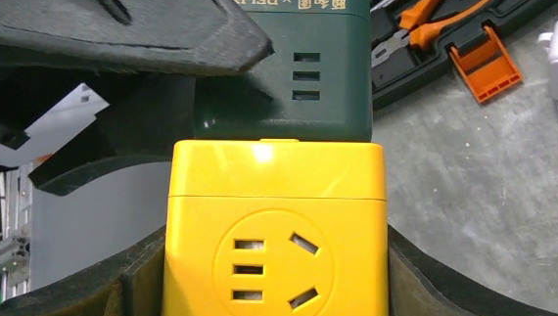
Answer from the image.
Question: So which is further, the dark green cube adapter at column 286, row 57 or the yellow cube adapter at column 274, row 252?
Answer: Of the dark green cube adapter at column 286, row 57 and the yellow cube adapter at column 274, row 252, the camera is farther from the dark green cube adapter.

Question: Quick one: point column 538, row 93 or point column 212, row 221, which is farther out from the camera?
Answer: Checking point column 212, row 221 against point column 538, row 93, the farther from the camera turns out to be point column 538, row 93.

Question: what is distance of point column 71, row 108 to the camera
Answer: The distance between the lens and point column 71, row 108 is 36.0 centimetres.

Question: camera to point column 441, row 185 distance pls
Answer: Point column 441, row 185 sits 33.9 centimetres from the camera.

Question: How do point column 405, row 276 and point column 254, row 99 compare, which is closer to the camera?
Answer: Of point column 405, row 276 and point column 254, row 99, the lower depth value goes to point column 405, row 276.

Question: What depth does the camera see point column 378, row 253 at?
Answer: Point column 378, row 253 lies at roughly 10.8 centimetres from the camera.

